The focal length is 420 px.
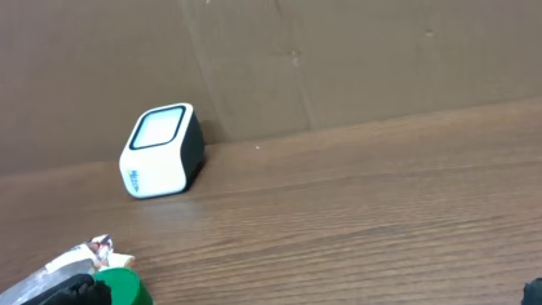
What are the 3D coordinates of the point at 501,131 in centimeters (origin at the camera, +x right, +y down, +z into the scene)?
(28.4, -2.6, 48.5)

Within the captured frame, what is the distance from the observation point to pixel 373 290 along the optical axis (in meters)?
0.331

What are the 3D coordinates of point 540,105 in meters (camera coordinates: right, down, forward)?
(0.357, -0.063, 0.515)

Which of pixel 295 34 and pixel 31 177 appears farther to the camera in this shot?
pixel 31 177

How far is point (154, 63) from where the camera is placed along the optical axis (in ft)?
2.236

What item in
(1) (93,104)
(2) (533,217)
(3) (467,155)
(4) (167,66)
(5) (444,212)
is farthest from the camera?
(1) (93,104)

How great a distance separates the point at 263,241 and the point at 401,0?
1.157 ft

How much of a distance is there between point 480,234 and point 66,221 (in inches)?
20.72

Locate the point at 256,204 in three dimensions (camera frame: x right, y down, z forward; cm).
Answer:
(-1.5, 6.1, 50.2)

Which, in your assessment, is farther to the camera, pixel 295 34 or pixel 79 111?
pixel 79 111

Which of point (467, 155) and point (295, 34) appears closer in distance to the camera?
point (467, 155)

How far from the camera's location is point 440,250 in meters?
0.346

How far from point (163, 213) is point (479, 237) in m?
0.373

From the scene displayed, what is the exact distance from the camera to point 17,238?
0.606 m

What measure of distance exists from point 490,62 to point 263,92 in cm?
33.0

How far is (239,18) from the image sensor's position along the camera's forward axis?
1.983ft

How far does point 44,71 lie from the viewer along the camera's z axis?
752 mm

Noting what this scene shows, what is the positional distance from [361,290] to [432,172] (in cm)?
18.3

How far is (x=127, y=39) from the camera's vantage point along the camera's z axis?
2.209 ft

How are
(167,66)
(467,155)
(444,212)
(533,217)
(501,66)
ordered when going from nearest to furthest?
(533,217)
(444,212)
(467,155)
(501,66)
(167,66)

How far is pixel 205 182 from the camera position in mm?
596

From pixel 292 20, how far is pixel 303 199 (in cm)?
26.0

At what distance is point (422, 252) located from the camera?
0.350 metres
